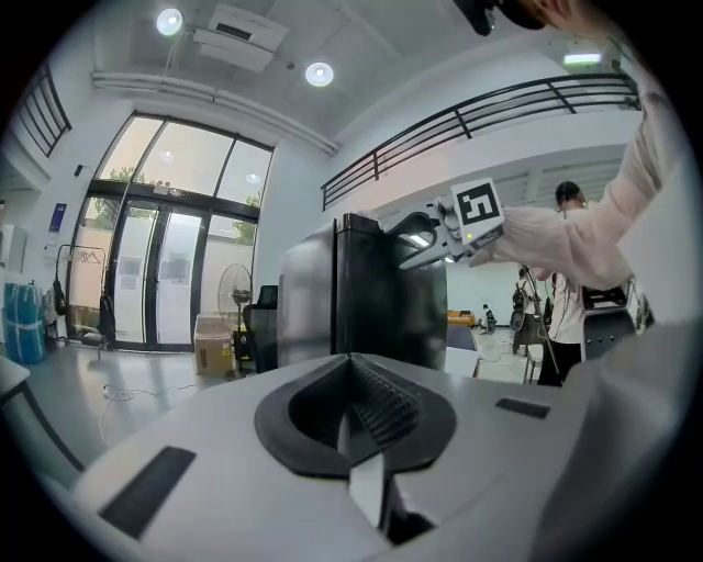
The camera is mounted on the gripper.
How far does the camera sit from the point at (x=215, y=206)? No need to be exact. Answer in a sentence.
I'd say 2.4 m.
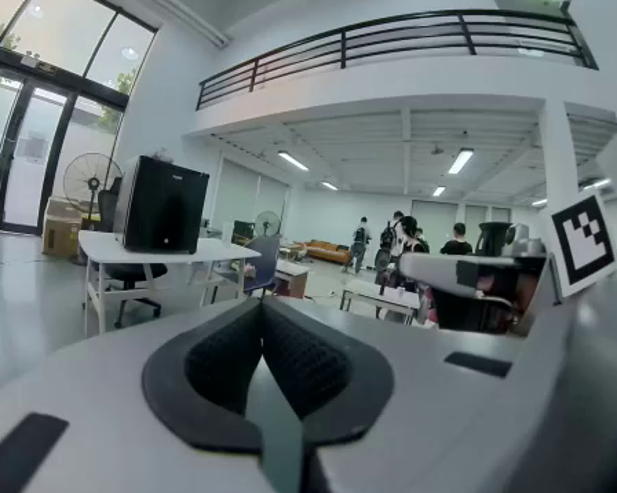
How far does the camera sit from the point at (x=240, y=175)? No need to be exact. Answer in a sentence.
I'd say 5.2 m.
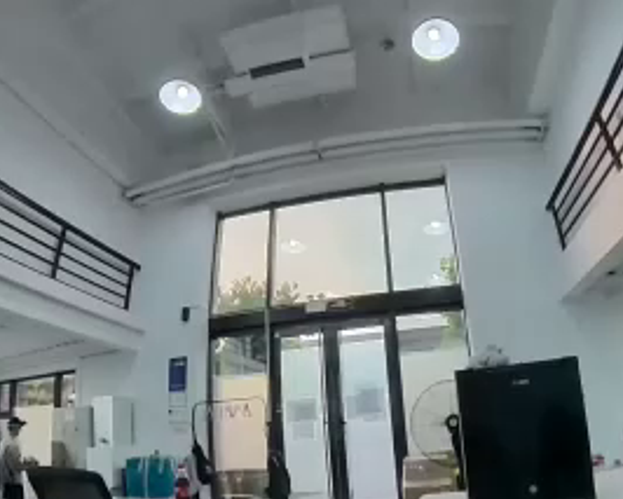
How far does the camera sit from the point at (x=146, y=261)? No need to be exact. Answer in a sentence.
I'd say 5.6 m.
